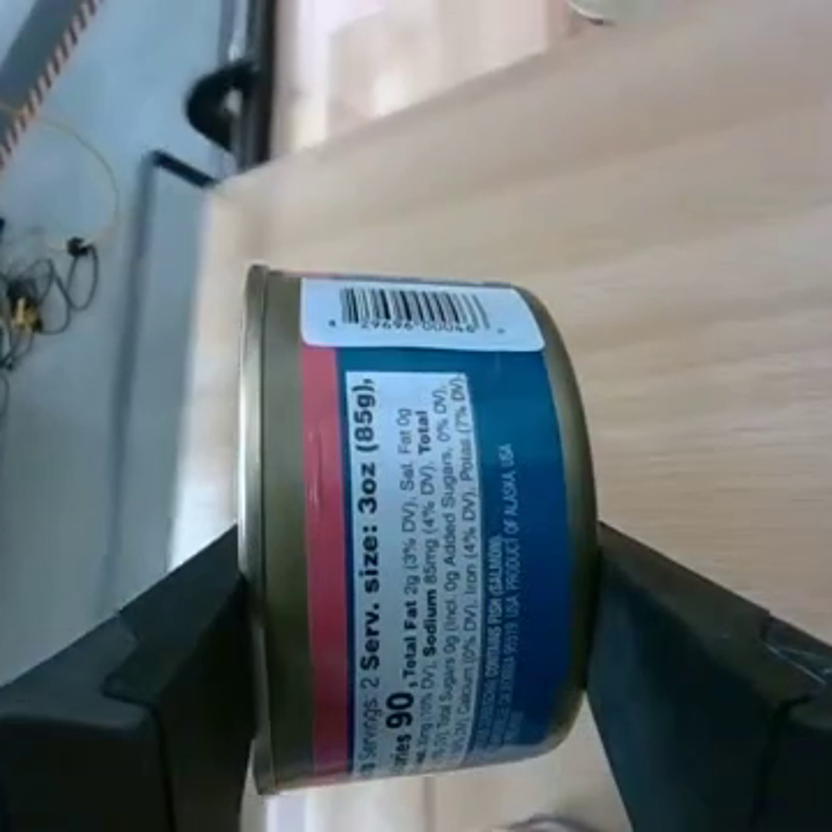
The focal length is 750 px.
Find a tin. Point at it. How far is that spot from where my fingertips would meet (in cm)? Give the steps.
Where the fingertips would meet: at (420, 553), depth ≈ 11.0 cm
Tin: at (417, 544), depth ≈ 8.5 cm
Forward = object depth - fingertip depth = 8.5 - 11.0 = -2.5 cm
Right of the fingertips ≈ -0.3 cm
Down from the fingertips ≈ -0.5 cm
Straight-line distance = √(forward² + right² + down²) = √((-2.5)² + (-0.3)² + (-0.5)²) = 2.6 cm
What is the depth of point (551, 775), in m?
0.34
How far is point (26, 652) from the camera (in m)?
2.20
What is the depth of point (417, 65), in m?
0.47
